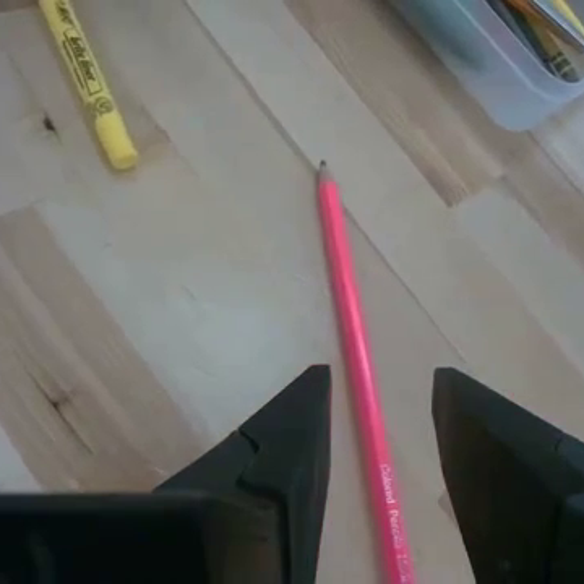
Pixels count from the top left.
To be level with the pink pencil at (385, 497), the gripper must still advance 0.037 meters.
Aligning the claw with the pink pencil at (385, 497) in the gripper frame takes 0.005 meters right and 0.062 meters down.
